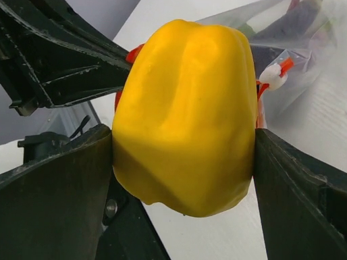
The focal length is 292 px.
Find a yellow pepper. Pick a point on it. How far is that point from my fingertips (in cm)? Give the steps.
Where the fingertips would meet: at (182, 132), depth ≈ 14.9 cm
Yellow pepper: at (185, 114), depth ≈ 11.9 cm
Ahead = object depth - fingertip depth = 11.9 - 14.9 = -3.0 cm
Right of the fingertips ≈ 0.2 cm
Down from the fingertips ≈ -1.1 cm
Straight-line distance = √(ahead² + right² + down²) = √((-3.0)² + 0.2² + (-1.1)²) = 3.2 cm
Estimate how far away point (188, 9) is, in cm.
54.9
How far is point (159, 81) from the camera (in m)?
0.12
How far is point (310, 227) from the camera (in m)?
0.08
